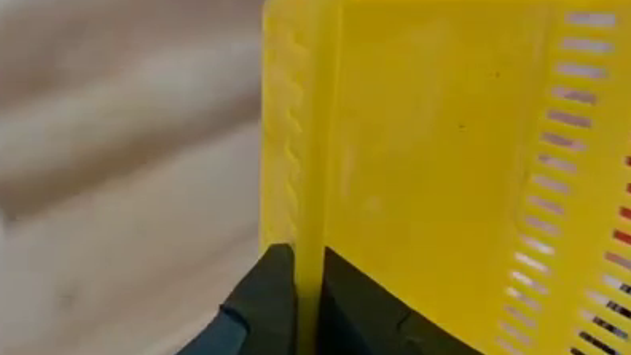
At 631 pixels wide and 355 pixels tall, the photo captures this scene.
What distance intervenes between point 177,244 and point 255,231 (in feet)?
0.148

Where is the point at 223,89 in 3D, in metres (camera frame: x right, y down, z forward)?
(-0.046, -0.044, 0.256)

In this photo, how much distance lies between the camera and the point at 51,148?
208 mm

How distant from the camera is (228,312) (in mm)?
73

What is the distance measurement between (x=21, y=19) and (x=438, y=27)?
16.1cm

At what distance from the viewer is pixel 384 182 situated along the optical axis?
0.181 metres

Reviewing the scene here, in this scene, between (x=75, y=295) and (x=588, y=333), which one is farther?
(x=75, y=295)

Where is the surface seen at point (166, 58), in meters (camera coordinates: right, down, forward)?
(-0.070, -0.056, 0.236)

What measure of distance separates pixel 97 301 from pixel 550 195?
194 millimetres

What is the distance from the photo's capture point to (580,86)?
0.190 meters

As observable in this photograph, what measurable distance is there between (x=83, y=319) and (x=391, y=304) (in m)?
0.191

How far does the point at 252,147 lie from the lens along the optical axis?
0.270m

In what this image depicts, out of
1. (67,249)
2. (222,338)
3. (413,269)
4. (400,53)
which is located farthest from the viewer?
(67,249)

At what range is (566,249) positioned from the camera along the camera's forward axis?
0.196 metres

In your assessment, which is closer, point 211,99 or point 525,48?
point 525,48

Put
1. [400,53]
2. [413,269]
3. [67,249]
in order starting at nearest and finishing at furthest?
[400,53] → [413,269] → [67,249]

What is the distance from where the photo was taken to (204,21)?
0.247 meters

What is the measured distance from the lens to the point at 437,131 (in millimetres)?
184

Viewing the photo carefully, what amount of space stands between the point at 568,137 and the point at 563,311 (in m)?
0.063

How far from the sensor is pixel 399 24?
0.169m

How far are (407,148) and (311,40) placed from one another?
108 mm

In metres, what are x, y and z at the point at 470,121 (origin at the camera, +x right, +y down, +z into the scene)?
(0.054, -0.020, 0.188)

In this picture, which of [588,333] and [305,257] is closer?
[305,257]
